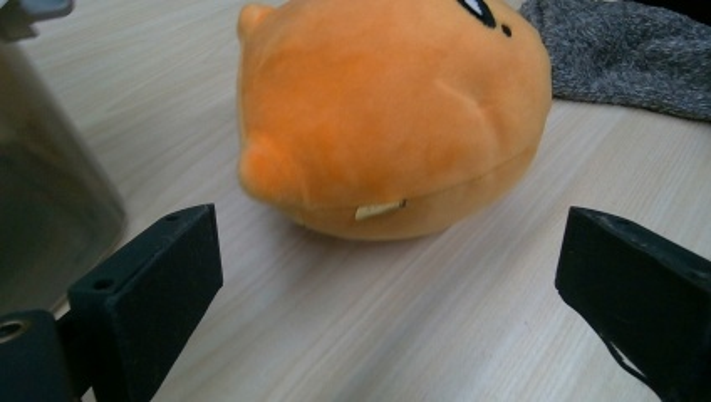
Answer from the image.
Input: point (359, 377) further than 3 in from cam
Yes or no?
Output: Yes
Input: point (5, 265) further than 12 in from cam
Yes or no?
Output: No
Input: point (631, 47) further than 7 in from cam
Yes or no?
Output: Yes
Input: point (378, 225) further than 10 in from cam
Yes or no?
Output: No
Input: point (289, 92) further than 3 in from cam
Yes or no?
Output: Yes
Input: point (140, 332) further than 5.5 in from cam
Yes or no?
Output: No
